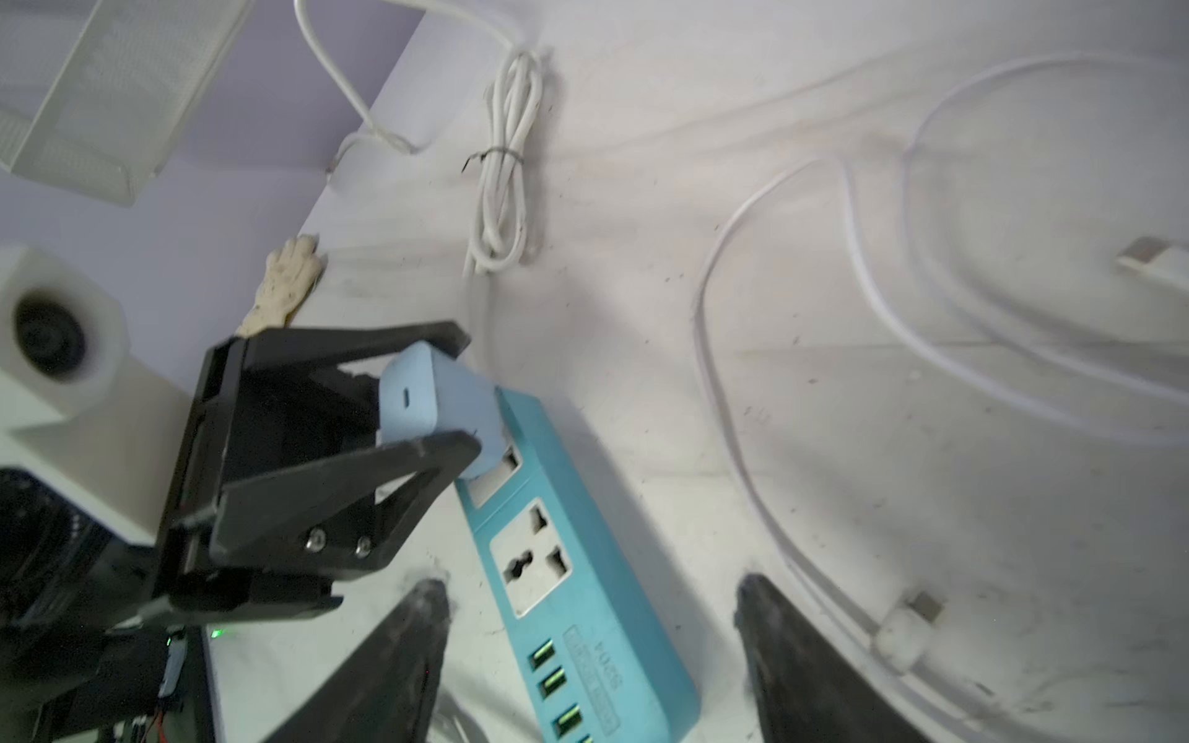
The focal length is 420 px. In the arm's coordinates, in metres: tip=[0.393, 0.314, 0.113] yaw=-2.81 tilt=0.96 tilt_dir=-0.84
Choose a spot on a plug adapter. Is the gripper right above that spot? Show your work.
Plug adapter: at (436, 412)
Spot straight below the gripper: (701, 581)
Gap right in the picture ≈ -0.072 m
Gap up in the picture ≈ 0.055 m
Picture right, in the arm's axes = (cos(yaw), sin(yaw)) = (cos(-2.81), sin(-2.81)) = (-0.946, -0.326)
Picture up, in the arm's axes = (-sin(yaw), cos(yaw)) = (0.326, -0.946)
Move = gap right × picture right + gap up × picture up = -0.072 × (-0.946, -0.326) + 0.055 × (0.326, -0.946) = (0.086, -0.029) m
Target = tip + move = (0.393, 0.314) + (0.086, -0.029) = (0.479, 0.285) m
Distance to move = √(0.086² + (-0.029)²) = 0.091 m
Lined up (within 0.02 m)? 0.091 ≥ 0.02, so no
